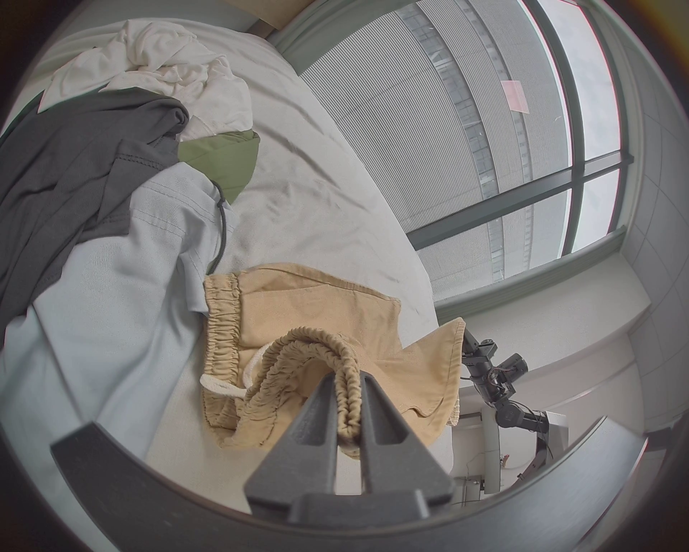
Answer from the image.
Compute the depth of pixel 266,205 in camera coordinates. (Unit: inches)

9.6 in

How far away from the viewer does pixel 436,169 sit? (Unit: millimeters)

1026 mm

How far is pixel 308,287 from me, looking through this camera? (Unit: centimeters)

25.3 cm

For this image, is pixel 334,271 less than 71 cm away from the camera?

Yes

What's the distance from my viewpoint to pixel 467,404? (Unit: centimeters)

166.3 cm

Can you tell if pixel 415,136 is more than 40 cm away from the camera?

Yes

